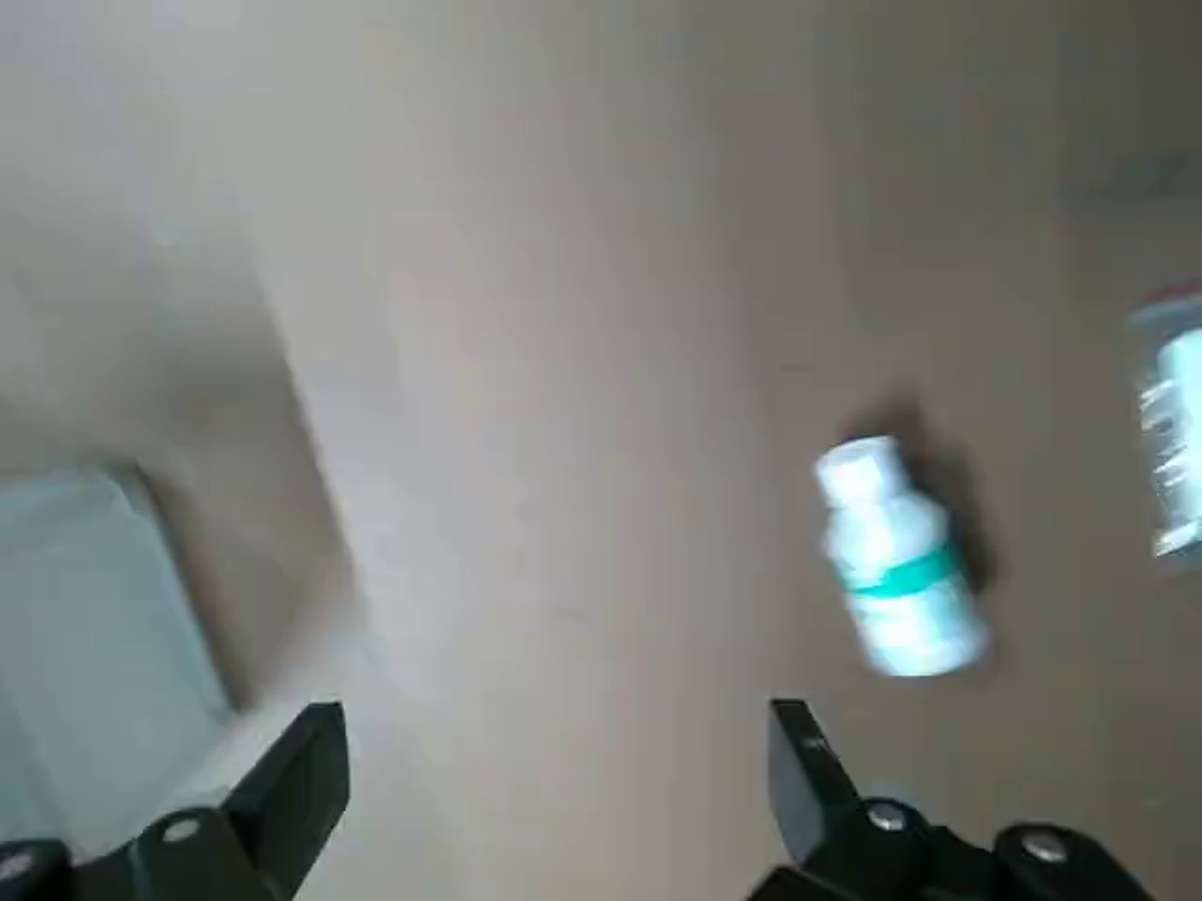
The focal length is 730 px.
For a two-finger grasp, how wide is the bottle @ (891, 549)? 4.6 centimeters.
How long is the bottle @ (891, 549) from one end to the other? 10.6 centimeters.
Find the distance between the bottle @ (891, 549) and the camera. 30.0 centimeters.
